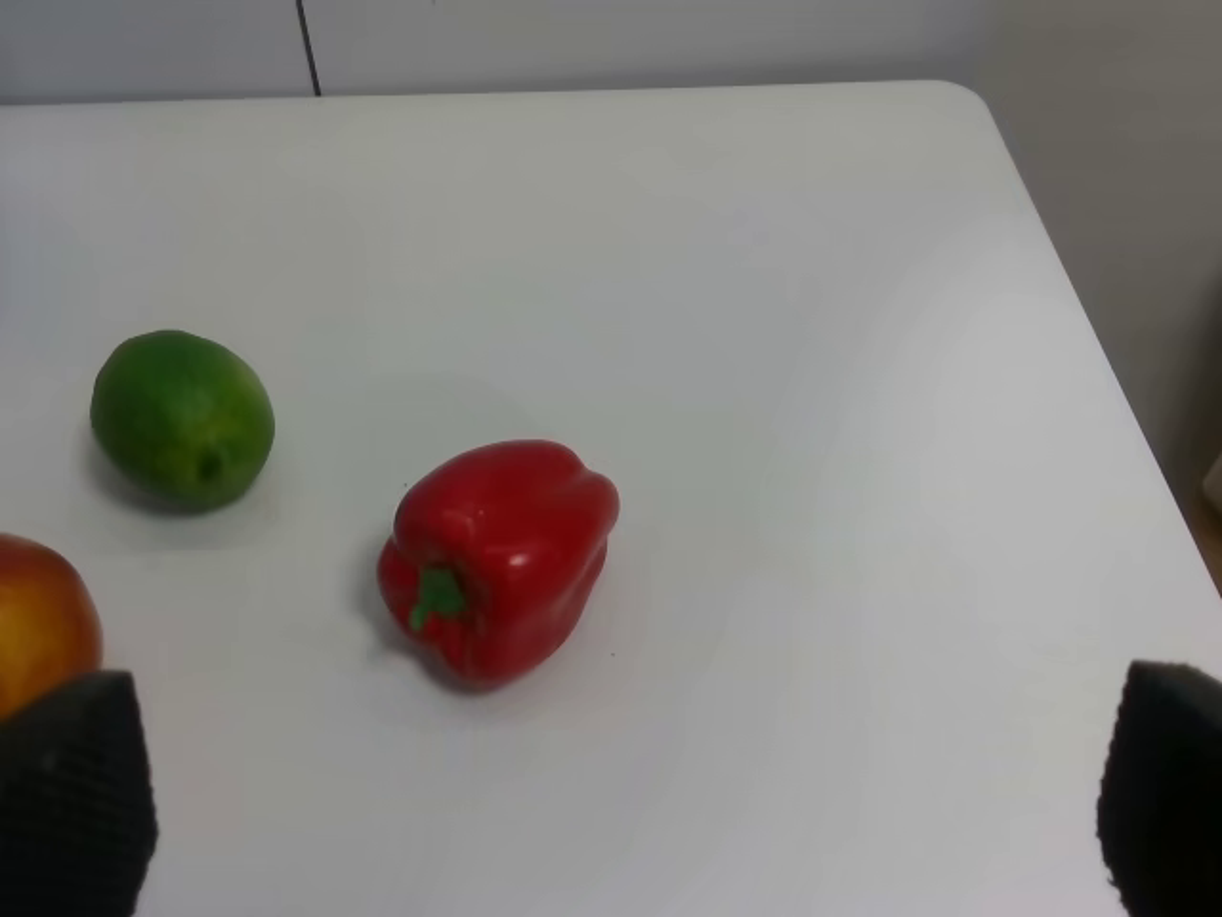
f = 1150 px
If the red bell pepper @ (489, 564) is struck on the side facing toward the lime, which way does it get knocked from the camera's view, right or left? Right.
Turning the picture 90 degrees anticlockwise into portrait, which half would hold the lime, the bottom or top? Bottom.
Scanning this photo from bottom to top, which of the red bell pepper @ (489, 564) or the lime do you reach last? The lime.
